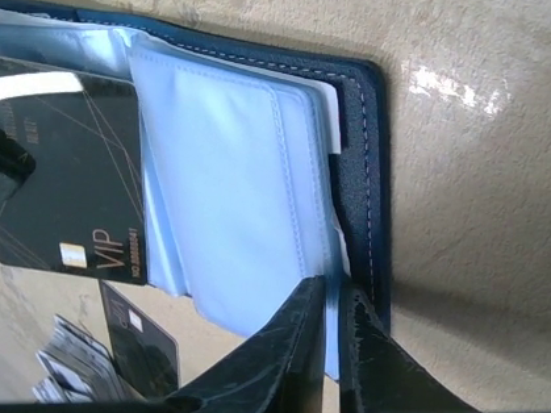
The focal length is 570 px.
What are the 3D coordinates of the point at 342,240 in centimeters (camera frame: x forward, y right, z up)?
(13.9, 1.7, -0.8)

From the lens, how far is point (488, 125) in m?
0.102

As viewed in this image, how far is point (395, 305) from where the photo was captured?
0.477ft

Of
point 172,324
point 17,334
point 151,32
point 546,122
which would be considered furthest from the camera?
point 17,334

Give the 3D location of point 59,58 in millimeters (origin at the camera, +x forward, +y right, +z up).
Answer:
(176, -62, 43)

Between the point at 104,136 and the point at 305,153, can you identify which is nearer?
the point at 305,153

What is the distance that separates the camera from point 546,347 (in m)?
0.117

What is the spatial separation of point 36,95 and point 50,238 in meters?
0.053

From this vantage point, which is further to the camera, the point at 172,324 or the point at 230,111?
the point at 172,324

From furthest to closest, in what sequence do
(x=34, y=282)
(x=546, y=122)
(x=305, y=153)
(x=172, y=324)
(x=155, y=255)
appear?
(x=34, y=282) → (x=172, y=324) → (x=155, y=255) → (x=305, y=153) → (x=546, y=122)

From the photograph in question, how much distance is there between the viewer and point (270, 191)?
0.471 ft

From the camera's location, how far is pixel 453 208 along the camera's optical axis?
0.117 metres

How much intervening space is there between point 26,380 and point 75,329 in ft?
0.733

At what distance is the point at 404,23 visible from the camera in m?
0.104

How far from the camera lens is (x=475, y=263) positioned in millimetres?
120

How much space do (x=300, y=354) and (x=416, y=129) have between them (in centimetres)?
5.2

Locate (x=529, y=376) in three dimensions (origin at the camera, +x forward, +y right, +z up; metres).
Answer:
(0.125, 0.059, -0.040)

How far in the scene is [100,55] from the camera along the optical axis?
0.166 m

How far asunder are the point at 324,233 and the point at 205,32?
5.8 cm

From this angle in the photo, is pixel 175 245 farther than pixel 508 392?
Yes

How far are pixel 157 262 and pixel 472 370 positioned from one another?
0.111 meters

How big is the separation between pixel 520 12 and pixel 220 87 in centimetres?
7.3

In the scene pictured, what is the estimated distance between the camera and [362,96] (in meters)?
0.117
